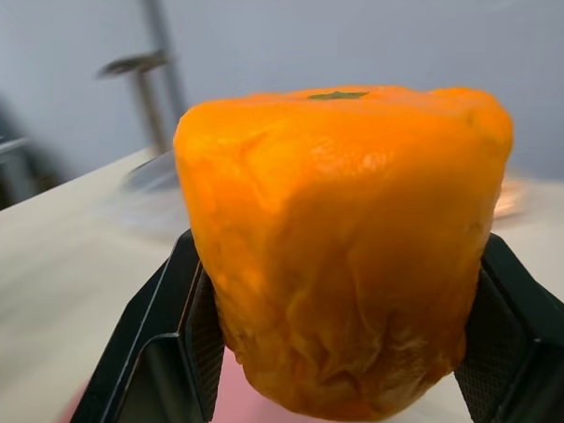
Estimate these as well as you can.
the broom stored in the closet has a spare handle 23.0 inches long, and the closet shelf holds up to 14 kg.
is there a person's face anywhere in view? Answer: no, there isn't
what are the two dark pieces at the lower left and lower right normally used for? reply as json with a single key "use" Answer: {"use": "gripping and holding objects"}
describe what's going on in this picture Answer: a shiny, lumpy orange object, a bit like a bell pepper, sits up close between two black gripper fingers. behind it is a pale surface with some blurry items on it, including something clear and a t-shaped thing on the left. the wall at the back is a plain grayish blue.
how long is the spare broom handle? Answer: 23.0 inches
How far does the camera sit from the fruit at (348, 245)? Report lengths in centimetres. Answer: 5.4
